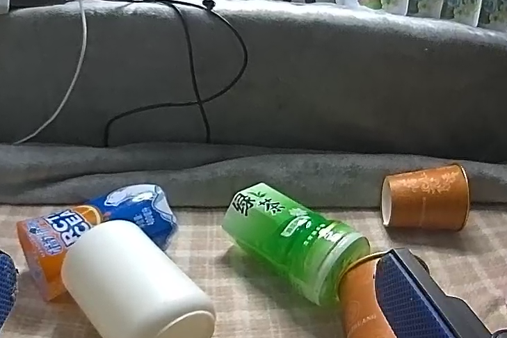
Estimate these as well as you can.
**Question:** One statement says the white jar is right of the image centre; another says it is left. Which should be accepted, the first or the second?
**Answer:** the second

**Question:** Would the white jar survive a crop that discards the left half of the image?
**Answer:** no

